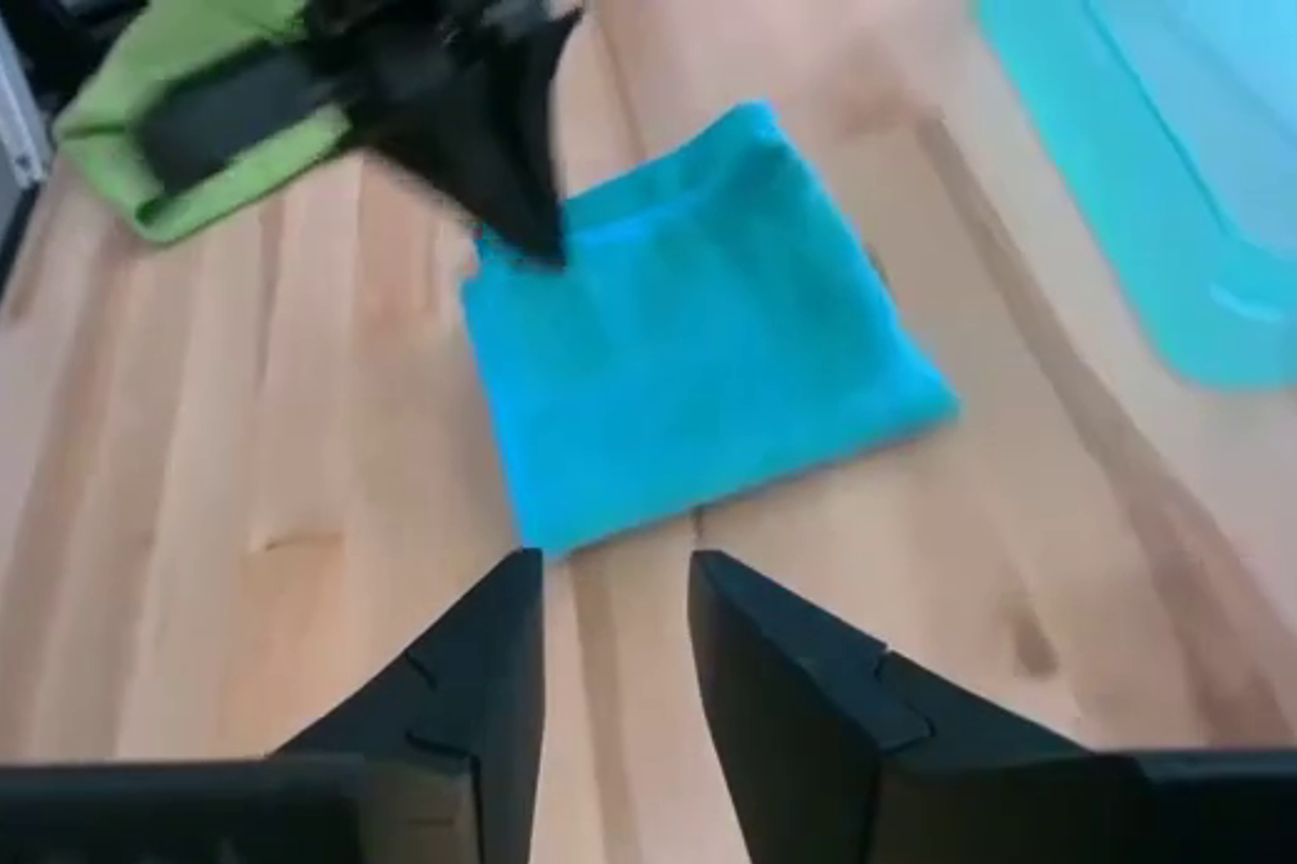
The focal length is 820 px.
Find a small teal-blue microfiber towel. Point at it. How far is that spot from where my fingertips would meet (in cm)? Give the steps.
Where the fingertips would meet: at (638, 583), depth ~ 10.9 cm
Small teal-blue microfiber towel: at (703, 362), depth ~ 28.5 cm
Forward = object depth - fingertip depth = 28.5 - 10.9 = 17.6 cm
Right of the fingertips ~ 4.0 cm
Down from the fingertips ~ -4.8 cm
Total distance = sqrt(forward**2 + right**2 + down**2) = sqrt(17.6**2 + 4.0**2 + (-4.8)**2) = 18.7 cm
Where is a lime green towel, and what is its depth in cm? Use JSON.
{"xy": [182, 36], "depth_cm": 47.9}
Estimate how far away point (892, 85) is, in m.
0.344
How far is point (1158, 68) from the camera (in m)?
0.307
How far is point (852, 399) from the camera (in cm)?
25.7
